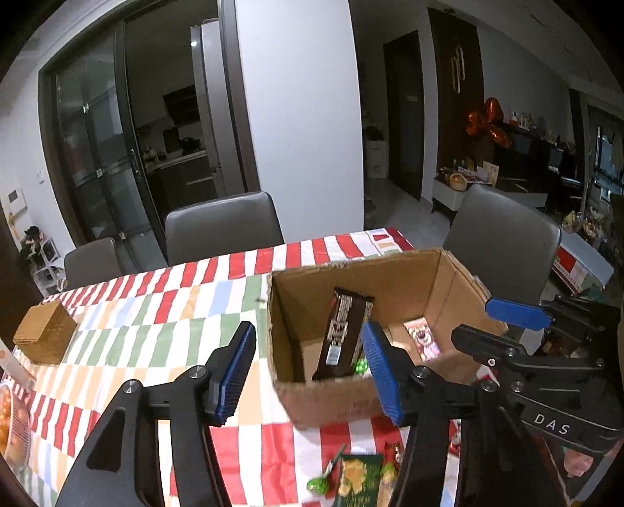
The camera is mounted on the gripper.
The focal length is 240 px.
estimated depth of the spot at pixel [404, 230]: 205.7 cm.
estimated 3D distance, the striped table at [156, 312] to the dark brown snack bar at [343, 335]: 41.7 cm.
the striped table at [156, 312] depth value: 45.1 cm.
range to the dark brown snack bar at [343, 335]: 29.0 cm.
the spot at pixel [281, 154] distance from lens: 116.6 cm.
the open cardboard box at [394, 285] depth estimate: 30.6 cm.
